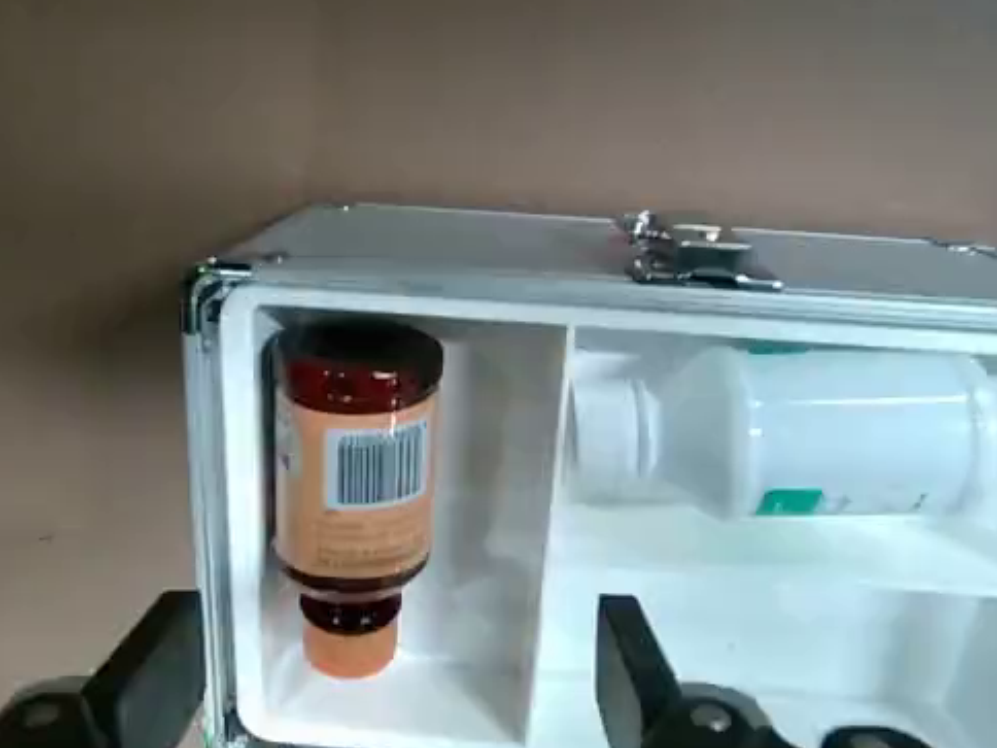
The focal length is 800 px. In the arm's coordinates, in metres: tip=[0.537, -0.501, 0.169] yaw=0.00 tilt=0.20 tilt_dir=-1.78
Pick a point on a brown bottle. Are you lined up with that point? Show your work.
Brown bottle: at (367, 470)
Going straight down, the gripper lands at: (427, 486)
Gap right in the image: about -0.014 m
Gap up in the image: about 0.008 m
Image right, in the arm's axes = (cos(yaw), sin(yaw)) = (cos(0.00), sin(0.00)) = (1.000, 0.000)
Image up, in the arm's axes = (-sin(yaw), cos(yaw)) = (0.000, 1.000)
Move = gap right * image right + gap up * image up = -0.014 * (1.000, 0.000) + 0.008 * (0.000, 1.000) = (-0.014, 0.008) m
Goal = tip + move = (0.537, -0.501) + (-0.014, 0.008) = (0.523, -0.493) m
Distance to move = sqrt((-0.014)^2 + 0.008^2) = 0.016 m
Lined up (within 0.02 m)? 0.016 < 0.02, so yes
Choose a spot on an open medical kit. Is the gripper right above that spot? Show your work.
Open medical kit: at (462, 244)
Going straight down, the gripper lands at: (427, 486)
Gap right in the image: about 0.008 m
Gap up in the image: about 0.056 m
Image right, in the arm's axes = (cos(yaw), sin(yaw)) = (cos(0.00), sin(0.00)) = (1.000, 0.000)
Image up, in the arm's axes = (-sin(yaw), cos(yaw)) = (0.000, 1.000)
Move = gap right * image right + gap up * image up = 0.008 * (1.000, 0.000) + 0.056 * (0.000, 1.000) = (0.008, 0.056) m
Goal = tip + move = (0.537, -0.501) + (0.008, 0.056) = (0.545, -0.445) m
Distance to move = sqrt(0.008^2 + 0.056^2) = 0.057 m
Lined up (within 0.02 m)? 0.057 >= 0.02, so no
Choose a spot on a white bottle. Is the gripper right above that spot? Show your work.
White bottle: at (857, 439)
Going straight down, the gripper lands at: (427, 486)
Gap right in the image: about 0.105 m
Gap up in the image: about 0.018 m
Image right, in the arm's axes = (cos(yaw), sin(yaw)) = (cos(0.00), sin(0.00)) = (1.000, 0.000)
Image up, in the arm's axes = (-sin(yaw), cos(yaw)) = (0.000, 1.000)
Move = gap right * image right + gap up * image up = 0.105 * (1.000, 0.000) + 0.018 * (0.000, 1.000) = (0.105, 0.018) m
Goal = tip + move = (0.537, -0.501) + (0.105, 0.018) = (0.642, -0.483) m
Distance to move = sqrt(0.105^2 + 0.018^2) = 0.107 m
Lined up (within 0.02 m)? 0.107 >= 0.02, so no
